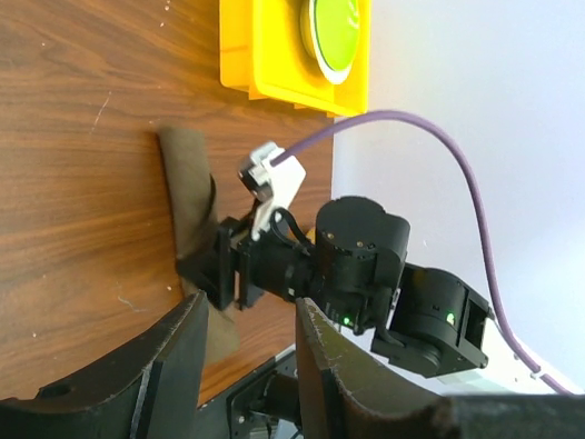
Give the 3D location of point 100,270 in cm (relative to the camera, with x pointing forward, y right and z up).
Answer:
(38.4, -17.4, -4.6)

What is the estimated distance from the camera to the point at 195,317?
4.61 inches

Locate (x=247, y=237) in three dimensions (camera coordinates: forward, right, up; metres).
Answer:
(0.382, -0.040, -0.016)

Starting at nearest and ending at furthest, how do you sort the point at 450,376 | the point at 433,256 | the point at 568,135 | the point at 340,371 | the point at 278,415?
the point at 340,371 < the point at 450,376 < the point at 278,415 < the point at 568,135 < the point at 433,256

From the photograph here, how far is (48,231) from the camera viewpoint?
336 mm

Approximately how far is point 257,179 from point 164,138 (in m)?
0.14

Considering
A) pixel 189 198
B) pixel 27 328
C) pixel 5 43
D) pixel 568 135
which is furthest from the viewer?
pixel 568 135

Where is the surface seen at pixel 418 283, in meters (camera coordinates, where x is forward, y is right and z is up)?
(0.372, 0.107, -0.055)

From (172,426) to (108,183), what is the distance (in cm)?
33.4

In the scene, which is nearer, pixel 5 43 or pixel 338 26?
pixel 5 43

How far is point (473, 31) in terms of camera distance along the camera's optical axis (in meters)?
0.74

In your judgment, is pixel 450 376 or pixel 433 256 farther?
pixel 433 256

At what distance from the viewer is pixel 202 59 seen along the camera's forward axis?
1.594 feet

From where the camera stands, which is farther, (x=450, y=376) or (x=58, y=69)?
(x=450, y=376)

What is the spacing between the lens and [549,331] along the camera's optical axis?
2.375ft

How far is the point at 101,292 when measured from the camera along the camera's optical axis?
38.5 centimetres

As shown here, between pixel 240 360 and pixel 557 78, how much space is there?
64.7 centimetres

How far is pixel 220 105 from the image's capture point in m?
0.52

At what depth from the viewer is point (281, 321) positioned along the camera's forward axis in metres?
0.70

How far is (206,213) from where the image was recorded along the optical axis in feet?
1.60

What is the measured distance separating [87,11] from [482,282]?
28.00 inches

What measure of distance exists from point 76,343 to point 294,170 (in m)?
0.24

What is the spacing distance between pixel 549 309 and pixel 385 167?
1.204 ft
